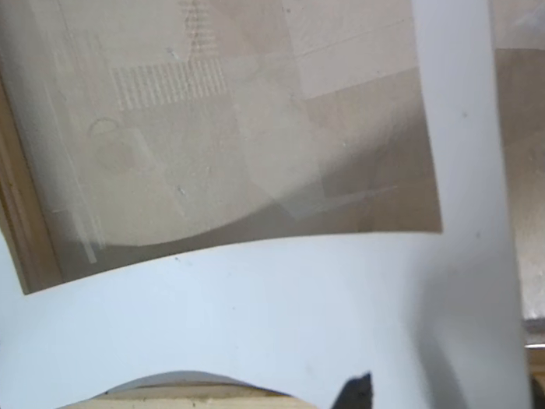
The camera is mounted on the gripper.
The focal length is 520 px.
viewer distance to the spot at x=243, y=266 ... 229 millimeters
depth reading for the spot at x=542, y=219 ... 141 millimeters
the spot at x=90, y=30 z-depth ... 255 millimeters
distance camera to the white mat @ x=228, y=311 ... 238 millimeters
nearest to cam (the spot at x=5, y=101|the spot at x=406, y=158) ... The spot at x=406, y=158
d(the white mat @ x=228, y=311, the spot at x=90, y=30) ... 128 millimeters
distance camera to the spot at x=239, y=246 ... 229 millimeters
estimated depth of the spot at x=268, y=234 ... 217 millimeters
